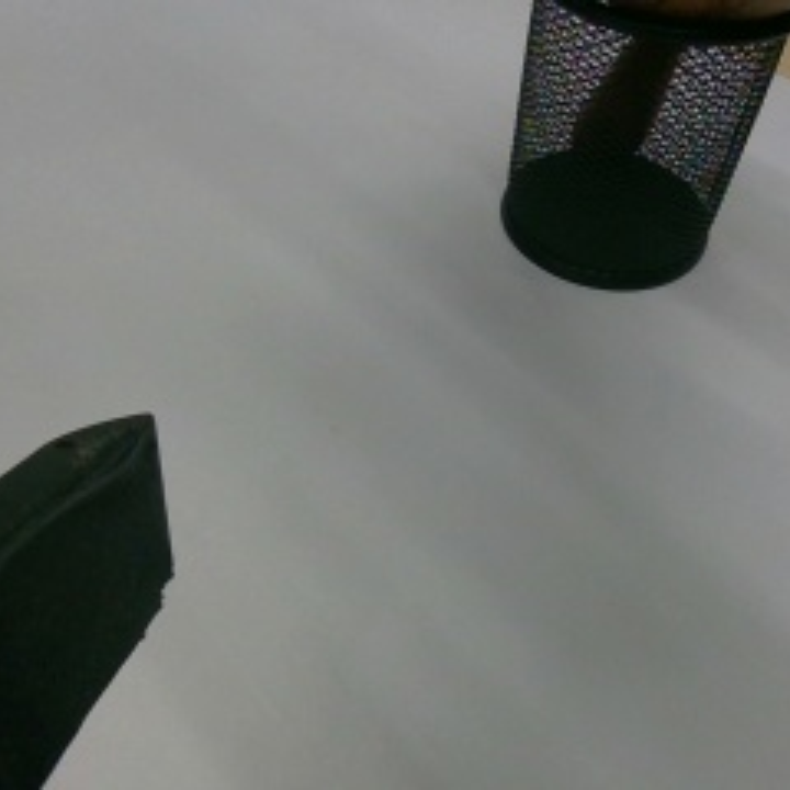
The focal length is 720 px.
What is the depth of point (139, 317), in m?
0.247
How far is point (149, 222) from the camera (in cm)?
27.8
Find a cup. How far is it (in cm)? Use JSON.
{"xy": [633, 149], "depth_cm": 22.6}
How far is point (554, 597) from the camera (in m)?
0.191
